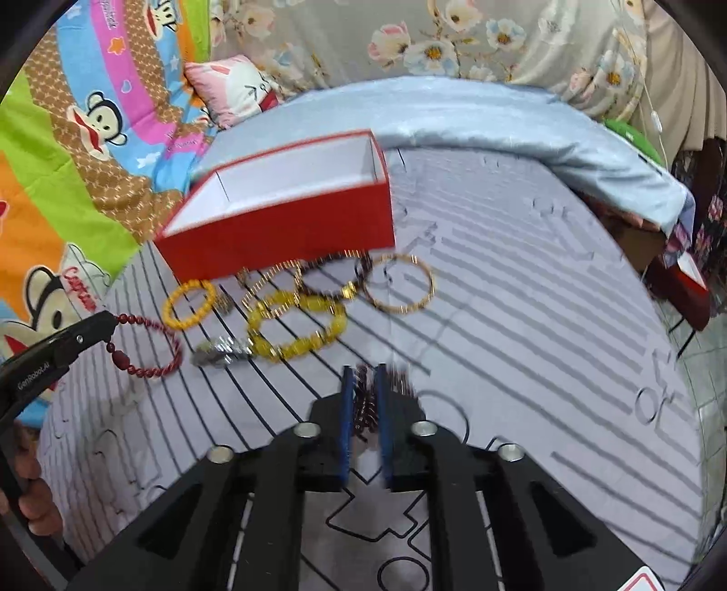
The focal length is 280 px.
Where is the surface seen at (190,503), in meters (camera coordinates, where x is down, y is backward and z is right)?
(0.050, -0.047, -0.044)

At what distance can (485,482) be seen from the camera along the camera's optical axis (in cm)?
6.3

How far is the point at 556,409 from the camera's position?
0.434 feet

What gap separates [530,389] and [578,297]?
98 mm

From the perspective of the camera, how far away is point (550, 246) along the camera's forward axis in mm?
219

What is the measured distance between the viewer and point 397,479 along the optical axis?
0.063 meters

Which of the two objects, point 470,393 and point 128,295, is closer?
point 470,393

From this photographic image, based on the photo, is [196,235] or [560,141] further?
[560,141]

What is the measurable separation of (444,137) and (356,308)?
1.198 ft

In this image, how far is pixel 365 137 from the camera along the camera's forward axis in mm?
323

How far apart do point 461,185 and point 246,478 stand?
34.9 centimetres

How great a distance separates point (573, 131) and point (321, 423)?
2.674ft

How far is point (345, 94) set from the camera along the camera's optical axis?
0.846 meters

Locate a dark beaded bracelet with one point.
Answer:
[365, 404]

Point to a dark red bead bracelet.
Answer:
(150, 345)

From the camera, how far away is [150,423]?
158 mm

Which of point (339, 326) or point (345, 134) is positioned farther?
point (345, 134)

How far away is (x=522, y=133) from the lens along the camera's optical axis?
0.387 metres

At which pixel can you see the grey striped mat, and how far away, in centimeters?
(522,296), 19.0 centimeters

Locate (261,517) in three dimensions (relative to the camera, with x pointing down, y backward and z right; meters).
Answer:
(0.045, -0.045, -0.022)
